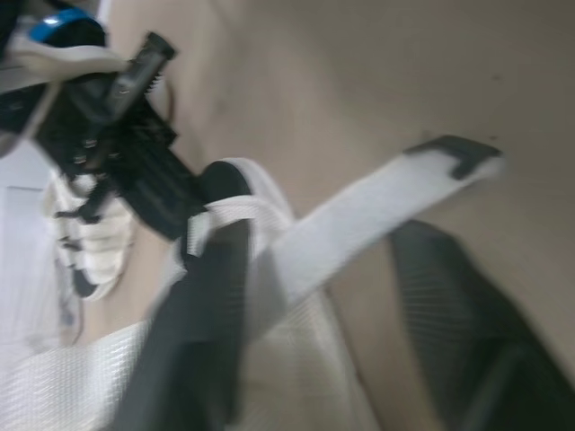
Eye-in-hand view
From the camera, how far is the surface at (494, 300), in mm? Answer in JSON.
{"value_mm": 65}
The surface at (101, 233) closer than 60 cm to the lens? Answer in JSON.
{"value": true}
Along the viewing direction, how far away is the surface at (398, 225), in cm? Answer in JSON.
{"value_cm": 8.9}
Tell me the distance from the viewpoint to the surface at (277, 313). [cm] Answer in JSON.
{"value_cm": 10.0}
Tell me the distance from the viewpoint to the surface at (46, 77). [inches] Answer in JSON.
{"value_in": 6.2}
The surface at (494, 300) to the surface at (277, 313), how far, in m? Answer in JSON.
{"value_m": 0.055}
